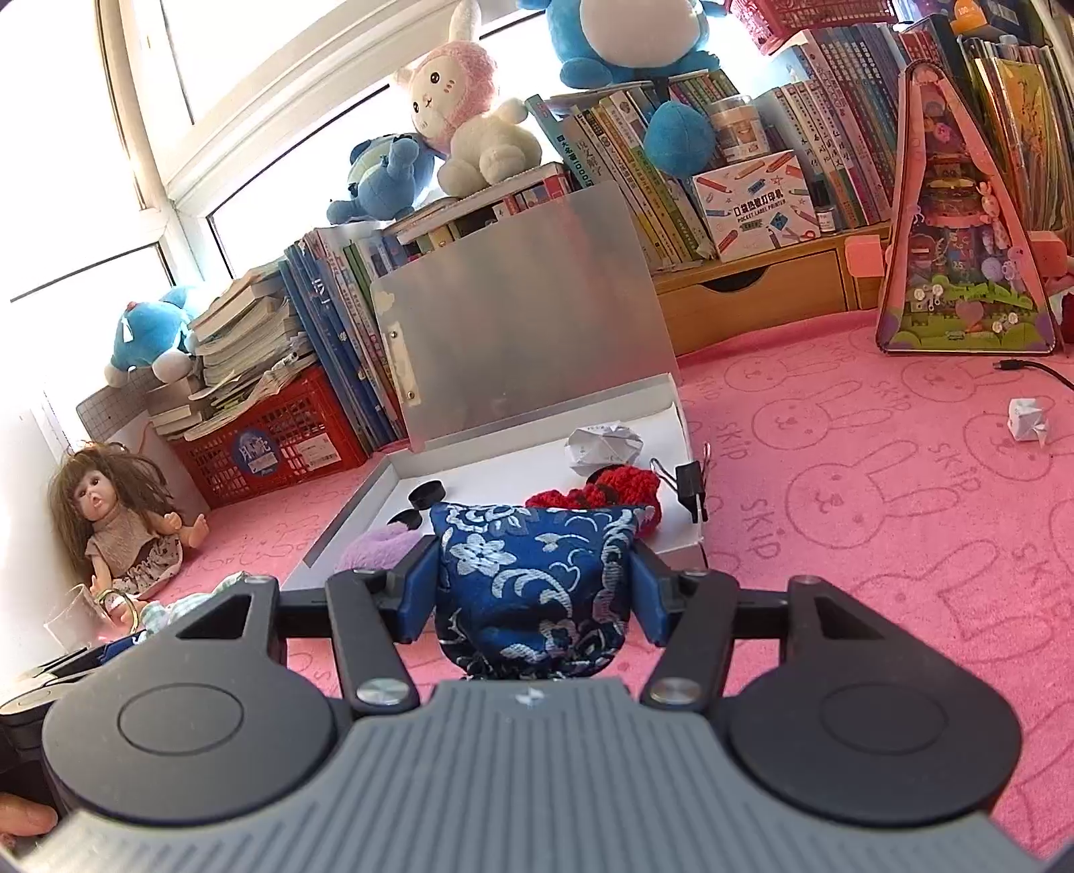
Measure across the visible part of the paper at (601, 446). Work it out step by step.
Actual span ≈ 5.4 cm
Opposite edges: (567, 457), (638, 435)
Span in the image = √((638 - 567)² + (457 - 435)²) = 74 px
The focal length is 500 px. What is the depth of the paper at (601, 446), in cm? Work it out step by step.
Depth = focal length · actual span / span in the image = 500 · 5.4 / 74 = 36.5 cm
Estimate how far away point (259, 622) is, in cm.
7.0
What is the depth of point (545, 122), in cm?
47.4
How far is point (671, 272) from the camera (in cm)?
51.6
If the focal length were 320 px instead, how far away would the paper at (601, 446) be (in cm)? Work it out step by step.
Depth = focal length · actual span / span in the image = 320 · 5.4 / 74 = 23.4 cm
